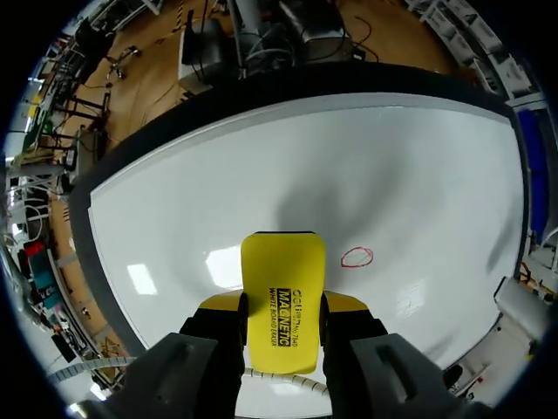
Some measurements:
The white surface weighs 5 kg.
Prompt: At what distance from the camera does the eraser at pixel 282,296 appear?
Response: About 3.6 inches.

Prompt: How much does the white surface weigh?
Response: 5 kg

Prompt: The eraser at pixel 282,296 is how far from the spot at 214,195?
Response: About 4.4 inches.

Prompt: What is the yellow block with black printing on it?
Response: It is a magnetic whiteboard eraser.

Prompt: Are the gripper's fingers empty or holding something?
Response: The fingers are holding something.

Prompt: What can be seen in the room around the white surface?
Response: There are cables, shelving, a wooden-looking floor and assorted equipment.

Prompt: So how far away from us is the spot at 436,257 in this picture?
Response: About 6.2 inches.

